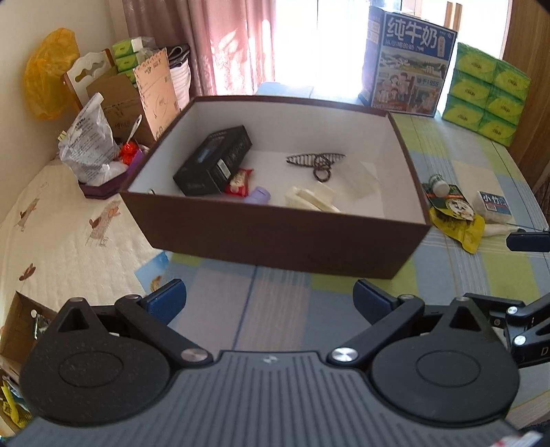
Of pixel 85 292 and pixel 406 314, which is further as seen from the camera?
pixel 85 292

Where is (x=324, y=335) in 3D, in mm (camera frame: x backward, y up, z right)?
(-262, -132, 62)

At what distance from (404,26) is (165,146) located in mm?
573

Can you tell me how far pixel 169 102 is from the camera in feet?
3.882

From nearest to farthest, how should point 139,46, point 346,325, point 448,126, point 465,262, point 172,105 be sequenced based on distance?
1. point 346,325
2. point 465,262
3. point 448,126
4. point 139,46
5. point 172,105

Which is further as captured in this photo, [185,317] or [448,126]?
[448,126]

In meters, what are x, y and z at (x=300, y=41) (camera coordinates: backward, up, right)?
(-1.363, 1.143, 0.199)

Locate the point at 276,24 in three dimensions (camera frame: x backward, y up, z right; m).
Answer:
(-1.165, 1.117, 0.042)

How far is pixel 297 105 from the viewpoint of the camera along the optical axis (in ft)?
1.291

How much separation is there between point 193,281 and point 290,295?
0.124 metres

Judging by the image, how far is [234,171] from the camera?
15.64 inches

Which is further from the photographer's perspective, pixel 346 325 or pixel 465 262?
pixel 465 262

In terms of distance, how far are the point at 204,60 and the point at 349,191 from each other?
1.423 meters

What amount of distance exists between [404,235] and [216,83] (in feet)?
5.337

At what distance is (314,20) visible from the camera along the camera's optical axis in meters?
1.250

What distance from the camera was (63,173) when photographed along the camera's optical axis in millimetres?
962

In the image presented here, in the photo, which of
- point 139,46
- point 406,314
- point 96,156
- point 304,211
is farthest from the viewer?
point 139,46

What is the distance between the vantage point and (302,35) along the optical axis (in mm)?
1335

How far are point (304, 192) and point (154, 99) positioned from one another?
3.290ft

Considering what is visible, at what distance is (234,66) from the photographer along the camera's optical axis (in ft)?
4.676

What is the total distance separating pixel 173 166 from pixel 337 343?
339 millimetres

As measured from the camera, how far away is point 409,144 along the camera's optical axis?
0.502 m

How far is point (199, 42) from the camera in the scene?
1245 millimetres
